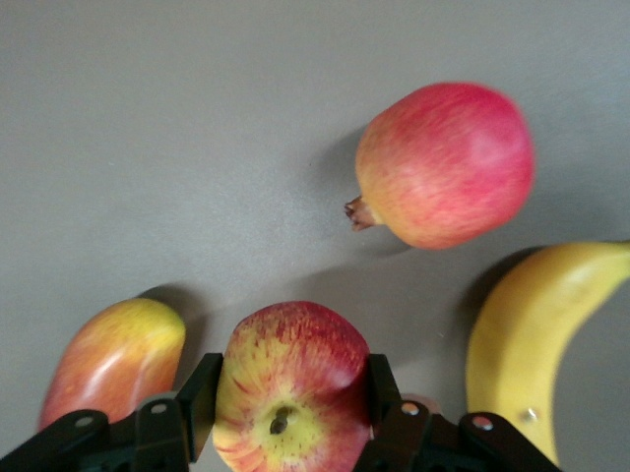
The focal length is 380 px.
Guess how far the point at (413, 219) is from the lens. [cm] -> 15.9
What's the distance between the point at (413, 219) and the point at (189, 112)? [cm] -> 15.0
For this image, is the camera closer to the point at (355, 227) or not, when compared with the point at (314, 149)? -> Yes
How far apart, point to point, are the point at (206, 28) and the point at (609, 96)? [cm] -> 22.6
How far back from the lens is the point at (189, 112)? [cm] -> 22.6
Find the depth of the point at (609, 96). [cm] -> 20.2
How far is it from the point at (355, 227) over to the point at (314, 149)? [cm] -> 6.1
